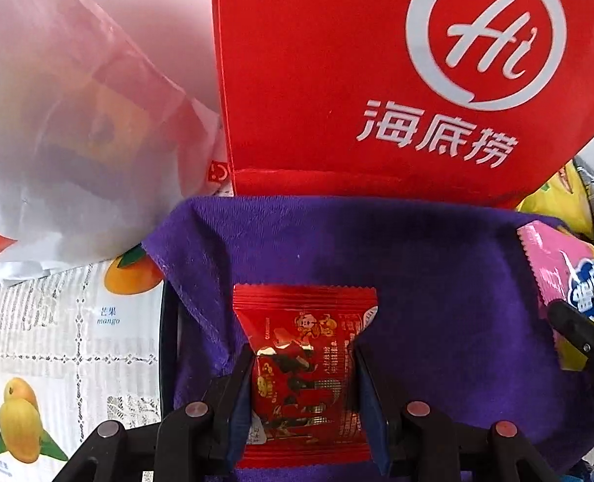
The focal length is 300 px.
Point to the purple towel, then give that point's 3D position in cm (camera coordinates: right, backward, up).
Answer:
(448, 278), at (10.7, -19.4, -2.4)

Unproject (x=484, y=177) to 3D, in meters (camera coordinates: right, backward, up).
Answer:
(0.119, -0.164, 0.045)

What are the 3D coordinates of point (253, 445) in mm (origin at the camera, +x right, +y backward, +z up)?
(-16, -89, -72)

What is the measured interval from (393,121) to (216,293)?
131 millimetres

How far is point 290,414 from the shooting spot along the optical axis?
3.57 inches

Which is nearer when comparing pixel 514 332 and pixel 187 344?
pixel 187 344

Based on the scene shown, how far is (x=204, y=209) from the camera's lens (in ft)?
0.542

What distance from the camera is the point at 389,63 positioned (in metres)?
0.107

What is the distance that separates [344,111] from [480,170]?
3.80 inches

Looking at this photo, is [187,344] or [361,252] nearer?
[187,344]

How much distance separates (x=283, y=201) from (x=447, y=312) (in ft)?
0.426

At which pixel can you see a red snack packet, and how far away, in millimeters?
[306,327], 102 millimeters

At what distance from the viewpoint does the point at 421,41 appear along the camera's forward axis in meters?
0.095

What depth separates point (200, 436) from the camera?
63mm

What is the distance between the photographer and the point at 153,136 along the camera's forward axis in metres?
0.144

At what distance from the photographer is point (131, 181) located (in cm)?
14.0

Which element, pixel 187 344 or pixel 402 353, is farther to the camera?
pixel 402 353

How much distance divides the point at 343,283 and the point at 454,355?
9.0cm

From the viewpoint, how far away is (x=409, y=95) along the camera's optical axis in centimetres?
12.0
